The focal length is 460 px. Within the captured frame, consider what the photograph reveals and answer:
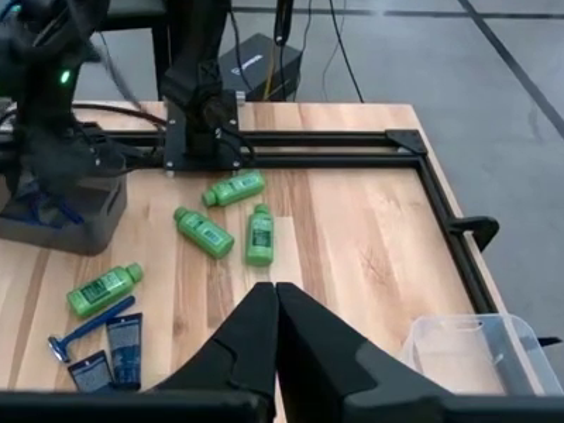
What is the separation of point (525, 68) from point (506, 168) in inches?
40.18

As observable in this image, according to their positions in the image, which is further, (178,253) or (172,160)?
(172,160)

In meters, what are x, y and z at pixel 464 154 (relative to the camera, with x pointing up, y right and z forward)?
(0.275, 0.875, 2.331)

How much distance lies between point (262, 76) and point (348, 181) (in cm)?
131.2

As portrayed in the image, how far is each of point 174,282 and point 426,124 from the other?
6.936 ft

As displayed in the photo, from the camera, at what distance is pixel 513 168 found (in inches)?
90.68

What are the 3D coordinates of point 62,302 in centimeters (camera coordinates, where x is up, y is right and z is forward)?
(-11.9, -28.6, 56.8)

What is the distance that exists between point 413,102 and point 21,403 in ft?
8.914

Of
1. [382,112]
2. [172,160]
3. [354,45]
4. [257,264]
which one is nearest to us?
[257,264]

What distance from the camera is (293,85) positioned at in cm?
224.2

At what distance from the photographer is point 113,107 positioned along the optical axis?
83.0cm

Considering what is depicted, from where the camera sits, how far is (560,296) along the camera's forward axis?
1.823 meters

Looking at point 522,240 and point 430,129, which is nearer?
point 522,240

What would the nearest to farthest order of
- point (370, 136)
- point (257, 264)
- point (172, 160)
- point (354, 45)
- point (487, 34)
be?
point (257, 264) → point (172, 160) → point (370, 136) → point (354, 45) → point (487, 34)

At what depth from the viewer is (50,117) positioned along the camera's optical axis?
18.96 inches

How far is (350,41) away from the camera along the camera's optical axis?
2.941m

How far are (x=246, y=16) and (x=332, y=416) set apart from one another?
122.60 inches

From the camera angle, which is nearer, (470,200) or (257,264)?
(257,264)

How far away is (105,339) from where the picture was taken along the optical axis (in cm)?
54.2

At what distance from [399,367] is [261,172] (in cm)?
71.1

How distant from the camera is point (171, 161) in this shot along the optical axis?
0.731 meters

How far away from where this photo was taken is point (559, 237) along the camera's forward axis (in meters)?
2.031

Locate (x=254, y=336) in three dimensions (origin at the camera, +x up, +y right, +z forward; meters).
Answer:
(-0.021, -0.005, 0.075)
